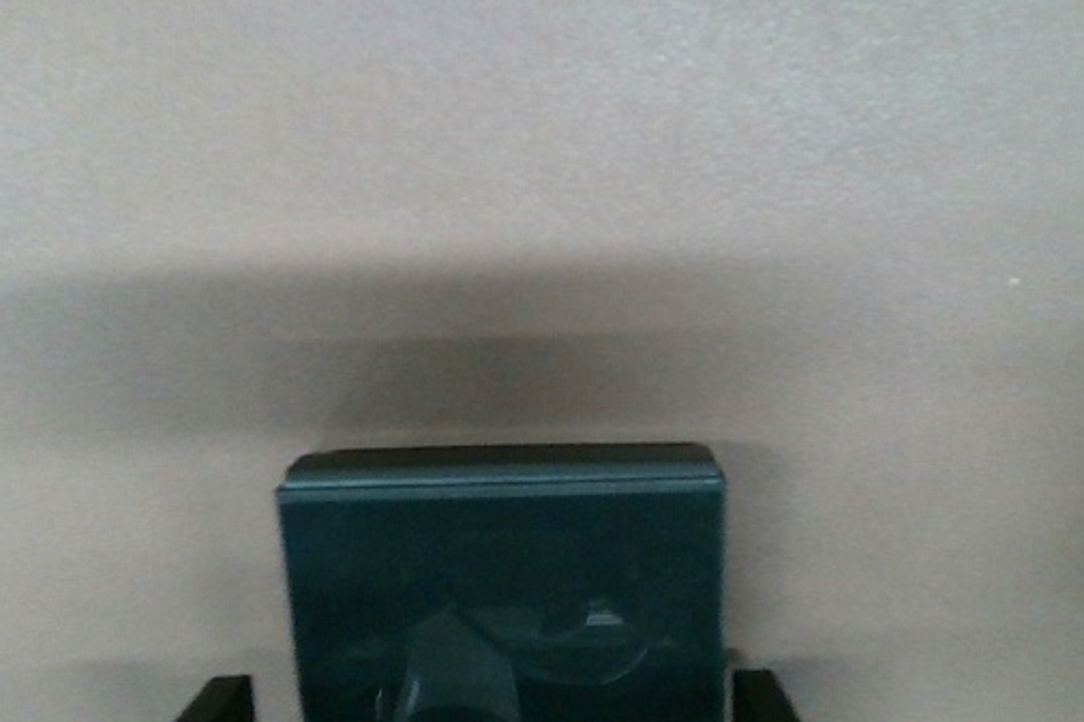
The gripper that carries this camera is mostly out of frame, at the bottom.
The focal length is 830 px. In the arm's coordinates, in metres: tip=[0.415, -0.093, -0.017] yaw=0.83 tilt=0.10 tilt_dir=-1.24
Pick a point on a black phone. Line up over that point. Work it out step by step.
Black phone: pixel (510, 656)
Where the gripper would land: (494, 690)
Gap right in the picture ≈ 0.006 m
Gap up in the picture ≈ 0.023 m
Picture right, in the arm's axes = (cos(yaw), sin(yaw)) = (cos(0.83), sin(0.83)) = (0.675, 0.738)
Picture up, in the arm's axes = (-sin(yaw), cos(yaw)) = (-0.738, 0.675)
Move = gap right × picture right + gap up × picture up = 0.006 × (0.675, 0.738) + 0.023 × (-0.738, 0.675) = (-0.013, 0.020) m
Target = tip + move = (0.415, -0.093) + (-0.013, 0.020) = (0.402, -0.073) m
Distance to move = √((-0.013)² + 0.020²) = 0.024 m
Lined up before the move (within 0.02 m)? 0.024 ≥ 0.02, so no
